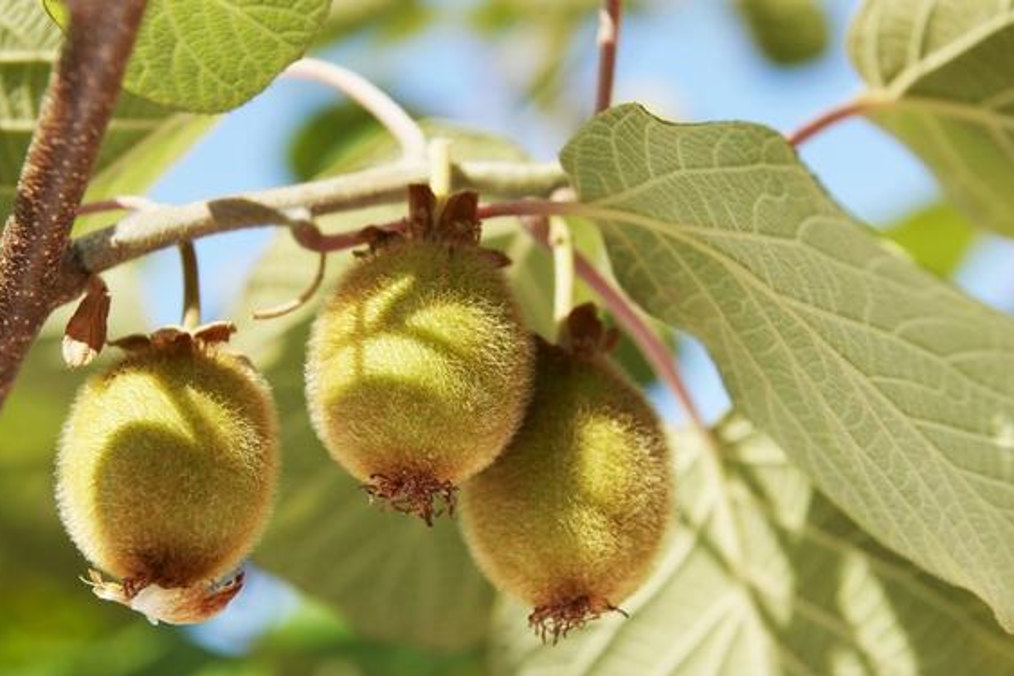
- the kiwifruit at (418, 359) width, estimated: 0.042 m
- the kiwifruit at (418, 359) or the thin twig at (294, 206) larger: The thin twig
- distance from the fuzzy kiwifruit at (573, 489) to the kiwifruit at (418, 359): 0.045 m
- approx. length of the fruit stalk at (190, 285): 0.018 m
